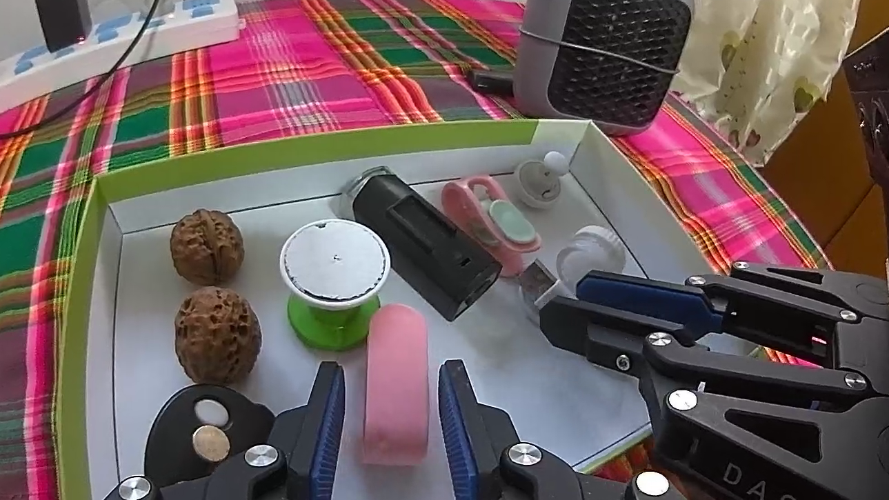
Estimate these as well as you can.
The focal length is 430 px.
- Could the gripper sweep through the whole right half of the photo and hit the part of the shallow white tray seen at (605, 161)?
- Yes
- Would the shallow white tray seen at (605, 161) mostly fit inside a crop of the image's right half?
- Yes
